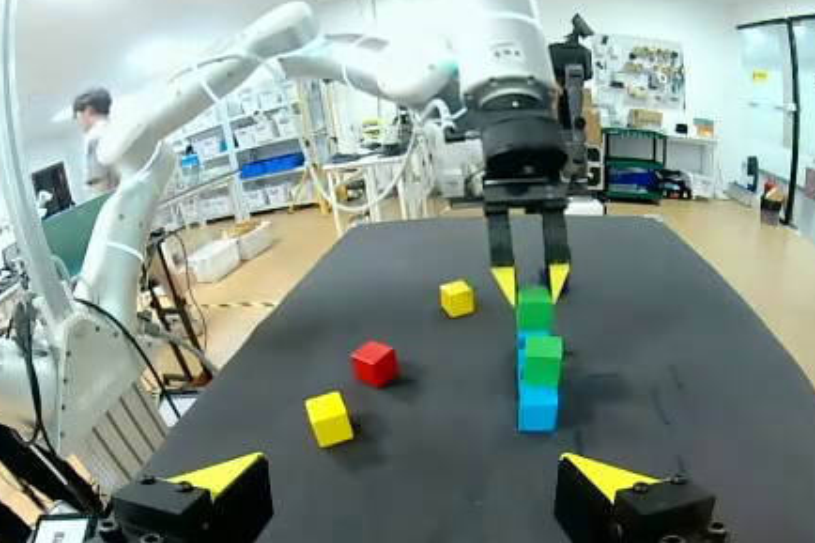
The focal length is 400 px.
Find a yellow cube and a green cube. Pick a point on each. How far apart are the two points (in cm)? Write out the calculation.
Yellow cube: at (325, 410), depth ≈ 31.0 cm
Green cube: at (541, 352), depth ≈ 30.0 cm
Offset in the image plane ≈ 17.8 cm
Depth offset = 31.0 - 30.0 = 1.0 cm
Distance = √(offset in the image plane² + depth offset²) = √(17.8² + 1.0²) = 17.8 cm
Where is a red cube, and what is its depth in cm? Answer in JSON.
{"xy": [374, 363], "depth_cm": 36.5}
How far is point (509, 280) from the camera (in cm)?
34.5
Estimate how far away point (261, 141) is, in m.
4.11
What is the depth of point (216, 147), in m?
4.22
